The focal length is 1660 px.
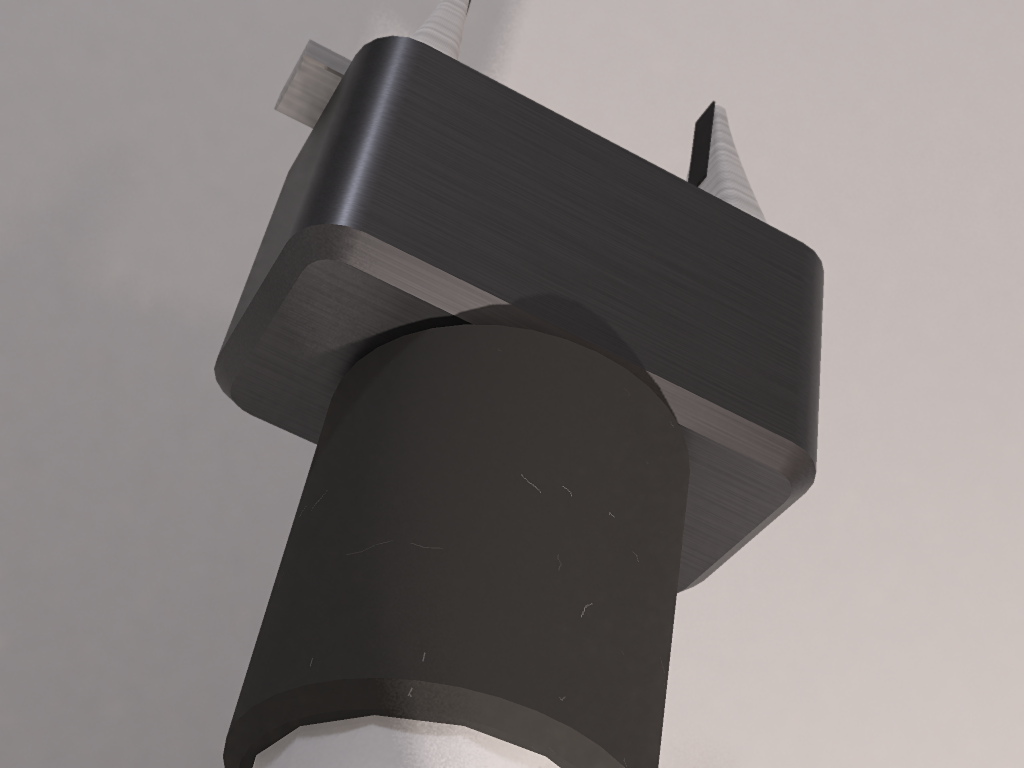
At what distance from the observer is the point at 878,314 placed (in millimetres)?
513

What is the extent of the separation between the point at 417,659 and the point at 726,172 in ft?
0.545

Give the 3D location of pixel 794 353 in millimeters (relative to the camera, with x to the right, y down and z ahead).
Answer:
(52, -6, 308)

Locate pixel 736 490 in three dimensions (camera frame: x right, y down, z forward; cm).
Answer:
(4.0, 1.9, 29.9)

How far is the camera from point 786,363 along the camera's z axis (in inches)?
12.00

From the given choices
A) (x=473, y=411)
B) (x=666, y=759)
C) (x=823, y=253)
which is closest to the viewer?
(x=473, y=411)

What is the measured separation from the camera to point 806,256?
32.7 cm

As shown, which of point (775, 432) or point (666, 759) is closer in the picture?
point (775, 432)

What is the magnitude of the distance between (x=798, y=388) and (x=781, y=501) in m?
0.021

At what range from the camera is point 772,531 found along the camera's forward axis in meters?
0.461

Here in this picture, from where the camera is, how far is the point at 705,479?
11.73 inches

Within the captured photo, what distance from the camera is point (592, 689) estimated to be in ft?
0.773

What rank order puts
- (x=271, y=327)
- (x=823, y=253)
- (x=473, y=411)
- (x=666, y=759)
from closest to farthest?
(x=473, y=411)
(x=271, y=327)
(x=666, y=759)
(x=823, y=253)

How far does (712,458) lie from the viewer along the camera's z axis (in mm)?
294

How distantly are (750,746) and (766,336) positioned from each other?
0.150 meters

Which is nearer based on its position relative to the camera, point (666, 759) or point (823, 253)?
point (666, 759)

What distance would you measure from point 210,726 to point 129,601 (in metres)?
0.046

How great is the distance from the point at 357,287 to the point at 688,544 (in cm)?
8.3

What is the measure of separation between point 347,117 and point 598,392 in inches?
2.72

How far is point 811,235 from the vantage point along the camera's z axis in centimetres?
53.6

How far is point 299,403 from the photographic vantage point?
0.300 m

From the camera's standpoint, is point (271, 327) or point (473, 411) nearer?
point (473, 411)

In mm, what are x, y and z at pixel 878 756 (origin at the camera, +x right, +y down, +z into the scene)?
(92, 93, 416)
